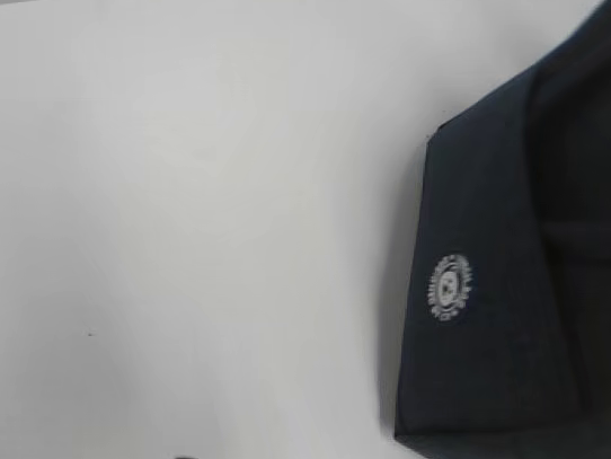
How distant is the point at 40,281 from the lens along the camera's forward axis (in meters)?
0.319

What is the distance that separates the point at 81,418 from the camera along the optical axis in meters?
0.291

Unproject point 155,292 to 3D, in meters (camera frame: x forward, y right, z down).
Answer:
(0.325, -0.089, 0.037)

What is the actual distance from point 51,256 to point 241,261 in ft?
0.369

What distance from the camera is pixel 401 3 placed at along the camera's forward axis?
1.531 feet

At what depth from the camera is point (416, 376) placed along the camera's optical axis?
0.898ft

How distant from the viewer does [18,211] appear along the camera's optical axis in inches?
13.29

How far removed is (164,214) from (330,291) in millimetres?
116

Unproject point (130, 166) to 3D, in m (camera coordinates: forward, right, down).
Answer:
(0.363, -0.116, -0.042)

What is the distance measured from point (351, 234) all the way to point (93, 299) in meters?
0.162

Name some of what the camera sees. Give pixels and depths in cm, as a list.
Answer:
- round white logo [449,289]: 26.5 cm

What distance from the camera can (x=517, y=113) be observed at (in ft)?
0.816

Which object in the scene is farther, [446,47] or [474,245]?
[446,47]

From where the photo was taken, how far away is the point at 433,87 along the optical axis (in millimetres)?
428

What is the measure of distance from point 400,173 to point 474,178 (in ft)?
0.394

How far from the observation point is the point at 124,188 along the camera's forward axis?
35.5 cm

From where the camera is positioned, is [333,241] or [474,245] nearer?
[474,245]
